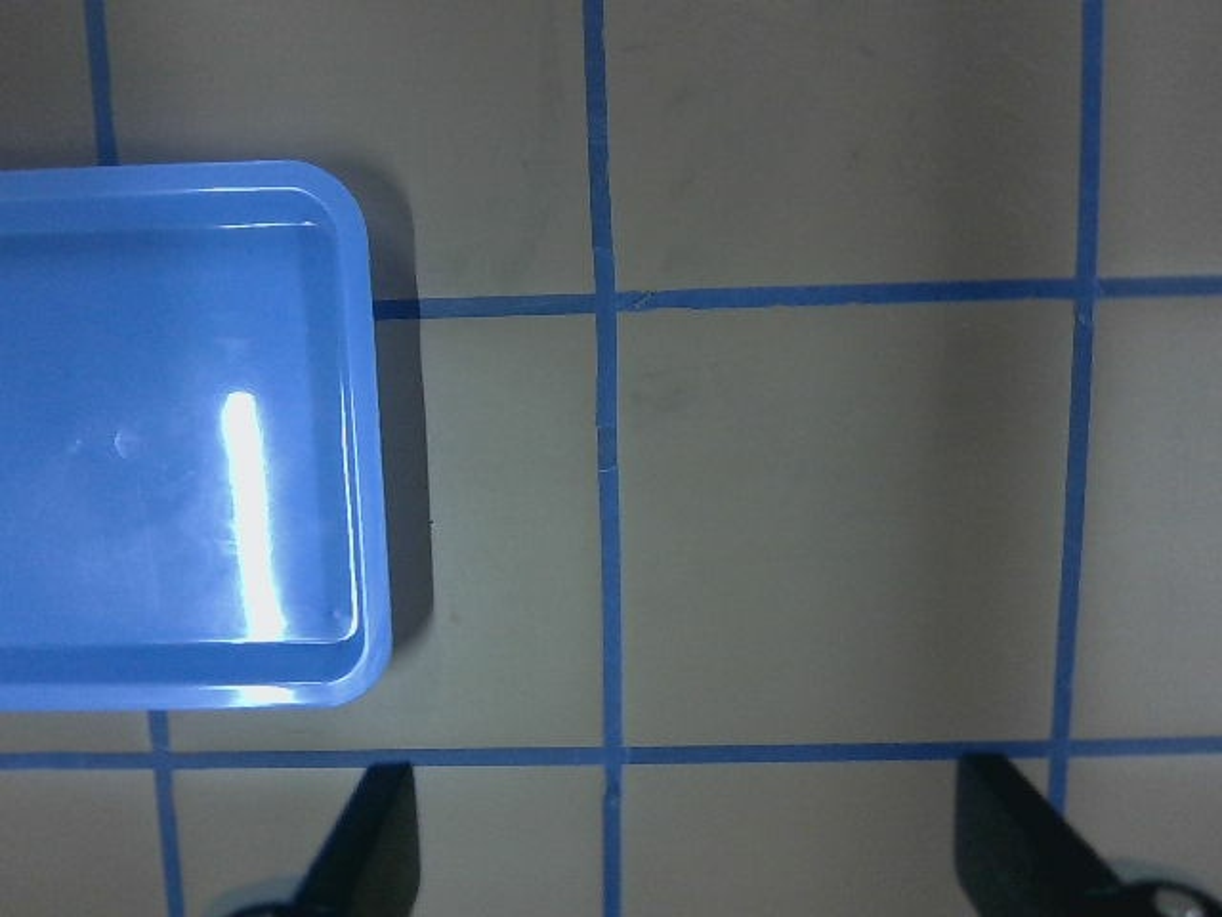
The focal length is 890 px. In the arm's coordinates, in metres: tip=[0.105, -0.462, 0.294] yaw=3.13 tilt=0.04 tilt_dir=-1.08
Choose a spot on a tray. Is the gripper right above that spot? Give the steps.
Tray: pixel (193, 526)
Going straight down, the gripper lands at: (651, 525)
Gap right in the picture ≈ -0.239 m
Gap up in the picture ≈ 0.004 m
Picture right, in the arm's axes = (cos(yaw), sin(yaw)) = (cos(3.13), sin(3.13)) = (-1.000, 0.012)
Picture up, in the arm's axes = (-sin(yaw), cos(yaw)) = (-0.012, -1.000)
Move = gap right · picture right + gap up · picture up = -0.239 · (-1.000, 0.012) + 0.004 · (-0.012, -1.000) = (0.239, -0.007) m
Target = tip + move = (0.105, -0.462) + (0.239, -0.007) = (0.344, -0.469) m
Distance to move = √(0.239² + (-0.007)²) = 0.239 m
Lined up (within 0.02 m)? 0.239 ≥ 0.02, so no
